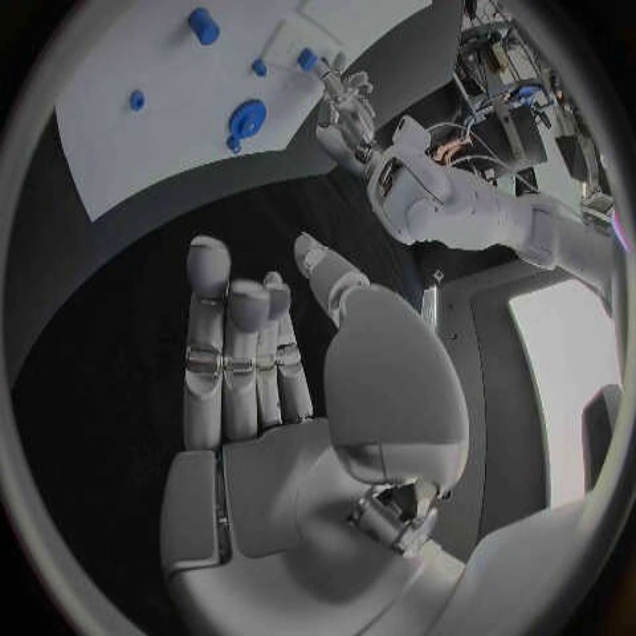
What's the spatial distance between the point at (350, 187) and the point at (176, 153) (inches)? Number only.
60.4
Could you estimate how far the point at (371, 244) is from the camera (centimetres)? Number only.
154.9
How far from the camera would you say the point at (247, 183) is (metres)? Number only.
0.379
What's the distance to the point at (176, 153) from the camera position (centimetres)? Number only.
15.6
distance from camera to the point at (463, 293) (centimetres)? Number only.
201.9
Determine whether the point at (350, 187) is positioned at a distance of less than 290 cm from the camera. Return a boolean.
true
